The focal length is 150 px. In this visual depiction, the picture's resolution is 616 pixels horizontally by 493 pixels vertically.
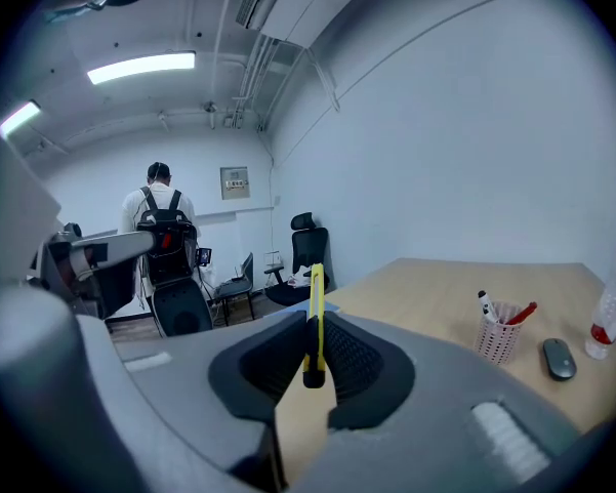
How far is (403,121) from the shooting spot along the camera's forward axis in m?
0.641

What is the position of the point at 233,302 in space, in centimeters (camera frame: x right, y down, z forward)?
(-112.6, 85.5, 216.2)

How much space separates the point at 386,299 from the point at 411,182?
68.2cm

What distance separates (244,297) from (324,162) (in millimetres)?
2180

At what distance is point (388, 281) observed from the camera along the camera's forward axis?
0.588m

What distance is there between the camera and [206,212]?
208.4cm

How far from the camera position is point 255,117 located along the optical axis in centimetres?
197.6

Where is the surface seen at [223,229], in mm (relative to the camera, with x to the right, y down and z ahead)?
(-1317, -261, 2259)

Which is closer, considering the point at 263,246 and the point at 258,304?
the point at 258,304

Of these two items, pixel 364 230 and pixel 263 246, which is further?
pixel 263 246

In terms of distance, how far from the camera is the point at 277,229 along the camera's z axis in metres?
2.556

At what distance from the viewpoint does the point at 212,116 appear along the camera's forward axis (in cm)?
161.7

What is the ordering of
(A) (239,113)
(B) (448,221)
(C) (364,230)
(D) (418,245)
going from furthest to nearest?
(A) (239,113), (C) (364,230), (D) (418,245), (B) (448,221)

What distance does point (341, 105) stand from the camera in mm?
963

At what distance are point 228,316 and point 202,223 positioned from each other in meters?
1.393

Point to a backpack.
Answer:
[162, 236]

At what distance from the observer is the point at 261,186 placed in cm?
242.2

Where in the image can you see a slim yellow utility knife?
(316, 324)

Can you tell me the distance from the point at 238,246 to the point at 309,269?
1397 millimetres
